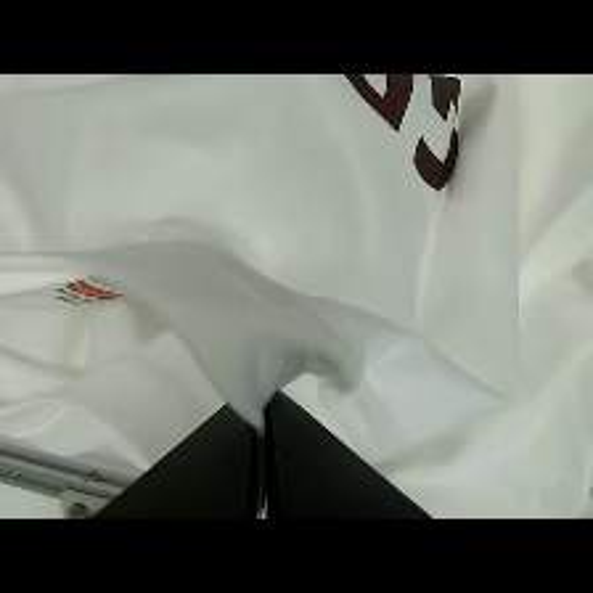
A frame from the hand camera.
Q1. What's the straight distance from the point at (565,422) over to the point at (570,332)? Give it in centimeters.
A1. Close to 5.4 cm.

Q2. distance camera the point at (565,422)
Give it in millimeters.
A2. The depth is 326 mm.

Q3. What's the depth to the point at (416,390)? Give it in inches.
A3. Close to 13.3 in.

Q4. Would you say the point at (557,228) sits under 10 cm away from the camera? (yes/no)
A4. no

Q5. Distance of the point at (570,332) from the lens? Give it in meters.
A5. About 0.304 m from the camera.

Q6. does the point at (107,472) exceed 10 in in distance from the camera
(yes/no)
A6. yes

